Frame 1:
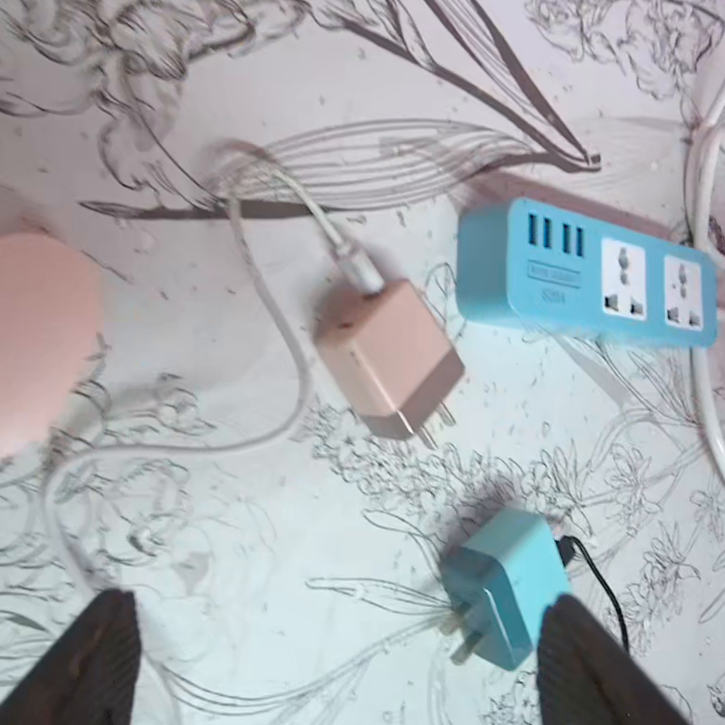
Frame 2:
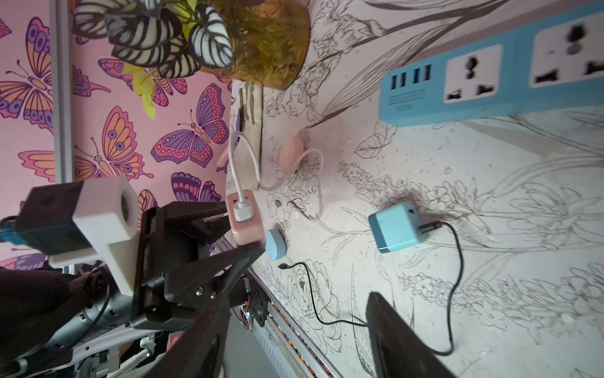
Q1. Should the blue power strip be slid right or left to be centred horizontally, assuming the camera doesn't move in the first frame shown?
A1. left

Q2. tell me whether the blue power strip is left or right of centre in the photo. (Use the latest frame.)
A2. right

